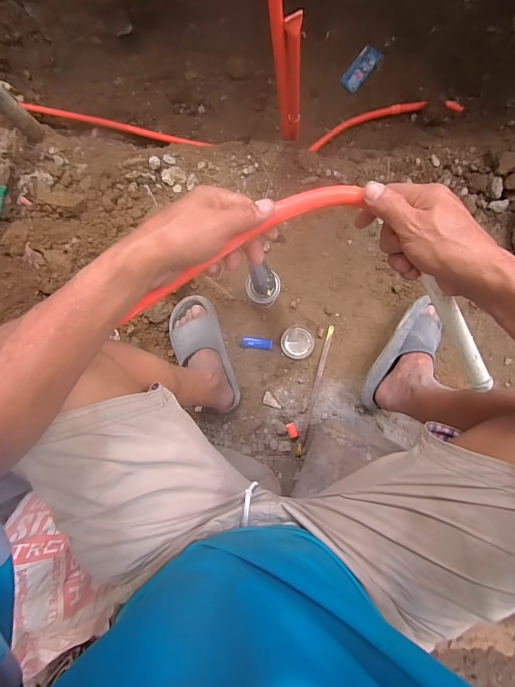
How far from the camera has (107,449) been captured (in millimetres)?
382

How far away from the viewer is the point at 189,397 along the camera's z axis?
642mm

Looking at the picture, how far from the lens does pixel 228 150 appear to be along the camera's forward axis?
84.0cm

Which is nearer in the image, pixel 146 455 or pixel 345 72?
pixel 146 455

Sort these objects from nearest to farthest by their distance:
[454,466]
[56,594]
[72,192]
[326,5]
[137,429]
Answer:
[454,466] → [137,429] → [56,594] → [72,192] → [326,5]

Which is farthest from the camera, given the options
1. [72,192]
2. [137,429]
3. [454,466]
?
[72,192]

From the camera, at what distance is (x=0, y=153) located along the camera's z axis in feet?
2.948

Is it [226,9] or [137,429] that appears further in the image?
[226,9]

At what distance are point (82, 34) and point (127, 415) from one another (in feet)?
4.145

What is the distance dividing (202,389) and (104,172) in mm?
589

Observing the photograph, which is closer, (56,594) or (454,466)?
(454,466)

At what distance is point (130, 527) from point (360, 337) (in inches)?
23.79

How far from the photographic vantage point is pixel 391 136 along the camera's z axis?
3.281 feet

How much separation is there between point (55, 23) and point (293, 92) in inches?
35.13

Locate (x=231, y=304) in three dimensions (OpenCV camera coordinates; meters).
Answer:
(-0.063, -0.092, 0.828)

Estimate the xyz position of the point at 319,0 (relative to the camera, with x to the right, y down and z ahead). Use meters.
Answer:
(0.172, -0.948, 0.962)

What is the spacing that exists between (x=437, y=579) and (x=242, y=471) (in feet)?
1.467

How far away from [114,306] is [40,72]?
53.33 inches

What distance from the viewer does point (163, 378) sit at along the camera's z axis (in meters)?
0.530

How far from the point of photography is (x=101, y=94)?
112.2cm

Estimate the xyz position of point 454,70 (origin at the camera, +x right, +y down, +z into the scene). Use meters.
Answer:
(0.541, -0.751, 0.957)

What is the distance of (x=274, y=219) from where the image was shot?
0.340 meters

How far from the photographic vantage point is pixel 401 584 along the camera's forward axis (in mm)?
385
